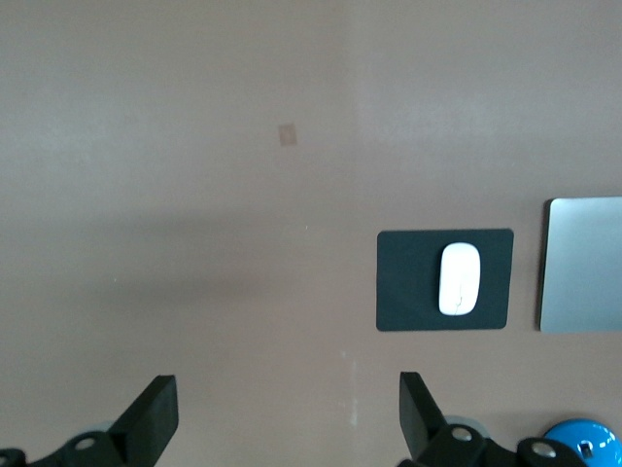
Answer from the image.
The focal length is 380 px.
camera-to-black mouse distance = not in the image
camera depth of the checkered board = checkered board not visible
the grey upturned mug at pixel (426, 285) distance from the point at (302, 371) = not found
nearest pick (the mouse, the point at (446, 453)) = the point at (446, 453)
